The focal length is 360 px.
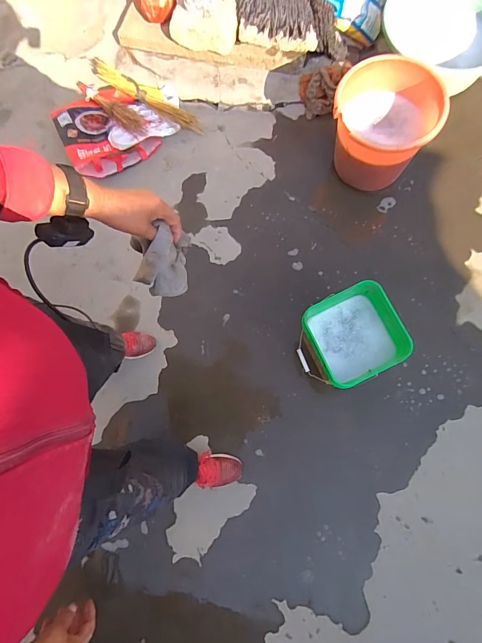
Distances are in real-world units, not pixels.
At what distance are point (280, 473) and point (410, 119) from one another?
1257 mm

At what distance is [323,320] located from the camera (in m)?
1.079

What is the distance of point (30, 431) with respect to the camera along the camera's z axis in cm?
23.1

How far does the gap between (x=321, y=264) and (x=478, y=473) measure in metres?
0.851

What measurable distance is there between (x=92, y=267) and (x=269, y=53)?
42.27 inches

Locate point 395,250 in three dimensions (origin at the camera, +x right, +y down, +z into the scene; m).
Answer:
(0.559, -0.257, 1.271)

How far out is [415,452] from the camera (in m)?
1.129

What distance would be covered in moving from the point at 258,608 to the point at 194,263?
1.142 metres

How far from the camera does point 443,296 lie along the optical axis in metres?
1.234

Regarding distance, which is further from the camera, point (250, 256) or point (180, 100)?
point (180, 100)

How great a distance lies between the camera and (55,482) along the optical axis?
26.0 cm

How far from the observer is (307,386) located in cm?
118.4

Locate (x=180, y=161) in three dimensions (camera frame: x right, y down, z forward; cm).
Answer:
(-24.2, -64.4, 144.1)

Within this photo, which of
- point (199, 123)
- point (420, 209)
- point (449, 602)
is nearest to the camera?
point (449, 602)

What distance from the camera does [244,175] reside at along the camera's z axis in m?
1.378

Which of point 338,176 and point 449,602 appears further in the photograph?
point 338,176

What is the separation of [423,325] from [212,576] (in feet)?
3.508

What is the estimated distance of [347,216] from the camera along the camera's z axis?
1312 millimetres

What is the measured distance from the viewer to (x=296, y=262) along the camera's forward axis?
1301 mm

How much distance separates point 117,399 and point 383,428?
0.904 m

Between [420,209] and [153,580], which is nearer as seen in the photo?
[153,580]

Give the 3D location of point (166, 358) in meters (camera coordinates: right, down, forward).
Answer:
(-0.264, 0.132, 1.278)

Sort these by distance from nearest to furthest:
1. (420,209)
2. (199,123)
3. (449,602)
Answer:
(449,602), (420,209), (199,123)
